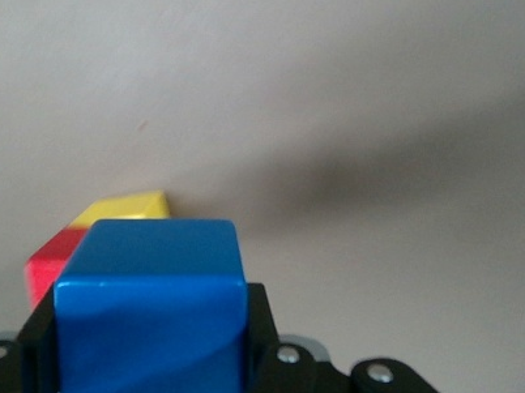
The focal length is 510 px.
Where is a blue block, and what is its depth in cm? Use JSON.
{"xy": [152, 298], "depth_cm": 13.0}
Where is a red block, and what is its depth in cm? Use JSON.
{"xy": [43, 268], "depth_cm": 22.9}
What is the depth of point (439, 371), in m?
0.33
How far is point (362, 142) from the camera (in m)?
0.31
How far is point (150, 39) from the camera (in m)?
0.32
